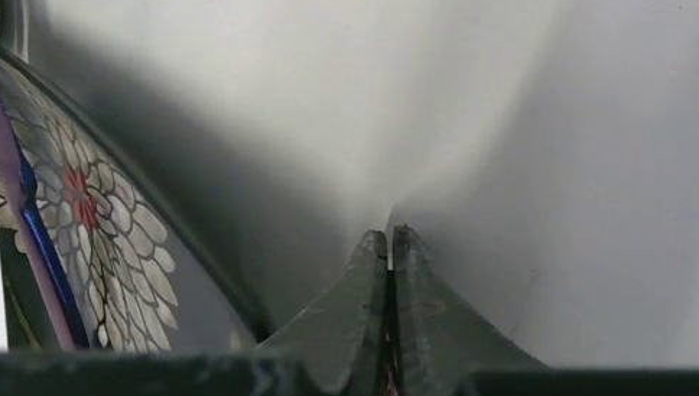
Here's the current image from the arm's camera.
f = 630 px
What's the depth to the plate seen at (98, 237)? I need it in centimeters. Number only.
20.2
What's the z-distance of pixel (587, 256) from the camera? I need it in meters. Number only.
0.119
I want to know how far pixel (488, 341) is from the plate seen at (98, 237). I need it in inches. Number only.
6.0
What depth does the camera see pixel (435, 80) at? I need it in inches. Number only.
5.1
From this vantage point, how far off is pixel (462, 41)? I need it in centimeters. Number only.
12.2
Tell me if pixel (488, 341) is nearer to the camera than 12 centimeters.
yes
